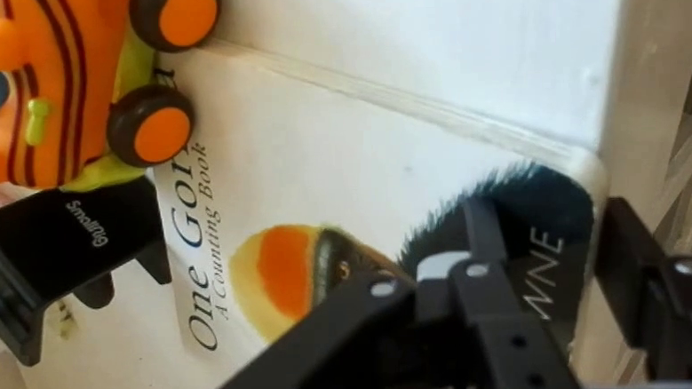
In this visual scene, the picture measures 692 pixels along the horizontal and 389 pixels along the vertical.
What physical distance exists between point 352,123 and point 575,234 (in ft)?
0.243

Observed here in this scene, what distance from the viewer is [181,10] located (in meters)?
0.207

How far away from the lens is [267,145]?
0.224 m

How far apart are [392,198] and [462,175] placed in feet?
0.093

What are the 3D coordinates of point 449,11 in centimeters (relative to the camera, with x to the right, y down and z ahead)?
(2.7, -4.7, 16.3)

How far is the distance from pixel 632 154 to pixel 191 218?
0.175m

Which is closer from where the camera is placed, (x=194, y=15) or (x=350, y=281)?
(x=350, y=281)

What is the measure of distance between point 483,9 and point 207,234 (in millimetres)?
157

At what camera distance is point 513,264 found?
0.560 feet

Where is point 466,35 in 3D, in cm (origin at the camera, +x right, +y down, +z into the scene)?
(3.1, -4.1, 16.3)

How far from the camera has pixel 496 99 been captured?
165mm

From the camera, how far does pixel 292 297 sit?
0.249 metres

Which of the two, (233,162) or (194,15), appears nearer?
(194,15)

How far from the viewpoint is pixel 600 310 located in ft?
0.559

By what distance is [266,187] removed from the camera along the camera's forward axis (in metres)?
0.233

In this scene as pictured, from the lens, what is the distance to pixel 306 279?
0.239 m

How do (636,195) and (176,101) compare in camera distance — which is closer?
(636,195)

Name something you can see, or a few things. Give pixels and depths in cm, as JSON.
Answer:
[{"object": "clamp", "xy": [59, 254], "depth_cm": 28.2}, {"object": "toy", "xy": [28, 45], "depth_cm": 19.8}]
